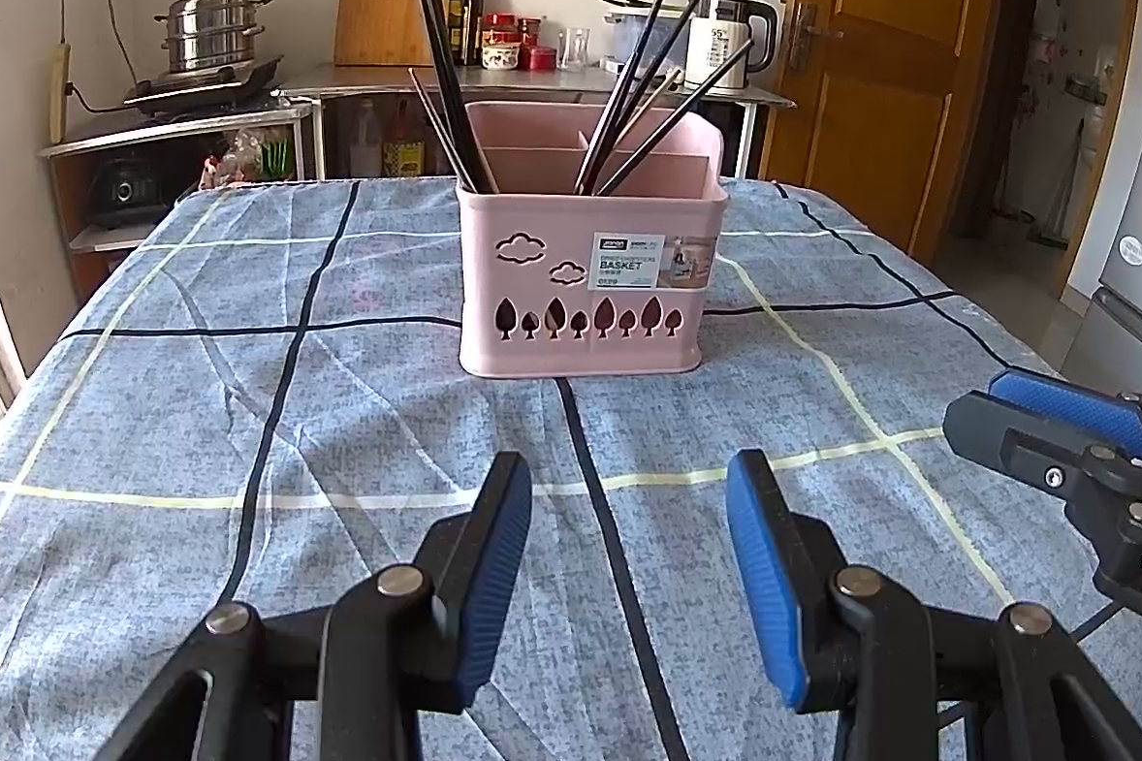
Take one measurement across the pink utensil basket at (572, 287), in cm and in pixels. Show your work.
Actual size ≈ 13.8 cm
Edge pixels: (461, 239), (717, 239)
Size in pixels = 717 - 461 = 256 px
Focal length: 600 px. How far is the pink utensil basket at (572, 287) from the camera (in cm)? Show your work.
Depth = focal length × actual size / size in pixels = 600 × 13.8 / 256 = 32.3 cm
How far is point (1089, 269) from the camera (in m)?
2.24
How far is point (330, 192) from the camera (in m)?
0.56
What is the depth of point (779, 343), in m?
0.39
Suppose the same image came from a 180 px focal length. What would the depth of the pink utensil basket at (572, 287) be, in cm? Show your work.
Depth = focal length × actual size / size in pixels = 180 × 13.8 / 256 = 9.7 cm
